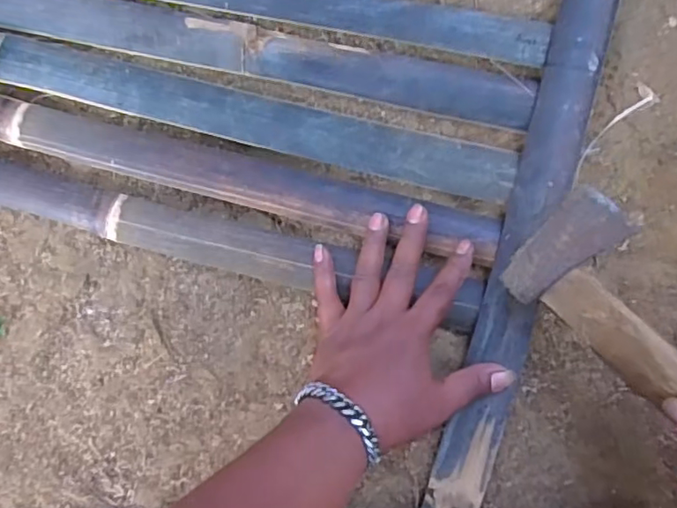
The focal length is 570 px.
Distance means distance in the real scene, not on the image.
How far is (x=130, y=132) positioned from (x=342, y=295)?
0.237 meters

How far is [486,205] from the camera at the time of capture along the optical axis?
1.506 ft

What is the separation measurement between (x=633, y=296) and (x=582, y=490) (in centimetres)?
14.9

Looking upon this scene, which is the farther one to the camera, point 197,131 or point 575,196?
point 197,131

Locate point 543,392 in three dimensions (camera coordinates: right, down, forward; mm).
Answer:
(155, 104, 446)

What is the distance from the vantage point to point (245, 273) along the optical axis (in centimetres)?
47.9

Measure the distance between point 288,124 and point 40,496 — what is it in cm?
37.9

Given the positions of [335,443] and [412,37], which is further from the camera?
[412,37]

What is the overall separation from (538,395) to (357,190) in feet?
0.688

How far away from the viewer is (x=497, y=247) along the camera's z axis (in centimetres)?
44.7

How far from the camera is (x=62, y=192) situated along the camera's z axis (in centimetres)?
48.1

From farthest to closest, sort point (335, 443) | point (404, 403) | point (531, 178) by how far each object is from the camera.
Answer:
point (531, 178) → point (404, 403) → point (335, 443)

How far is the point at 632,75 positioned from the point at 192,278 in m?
0.397

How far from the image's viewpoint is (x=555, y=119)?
43.8 cm

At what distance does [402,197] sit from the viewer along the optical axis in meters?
0.456

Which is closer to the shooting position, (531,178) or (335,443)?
(335,443)

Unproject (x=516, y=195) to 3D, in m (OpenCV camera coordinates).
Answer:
(0.136, -0.046, 0.443)

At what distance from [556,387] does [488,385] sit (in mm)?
62

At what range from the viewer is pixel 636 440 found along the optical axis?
435 millimetres

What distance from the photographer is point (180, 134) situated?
489 mm

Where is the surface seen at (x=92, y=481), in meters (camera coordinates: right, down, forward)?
(-0.208, 0.190, 0.474)

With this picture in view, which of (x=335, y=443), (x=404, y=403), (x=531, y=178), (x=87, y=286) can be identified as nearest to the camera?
(x=335, y=443)

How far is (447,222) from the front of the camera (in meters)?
0.457
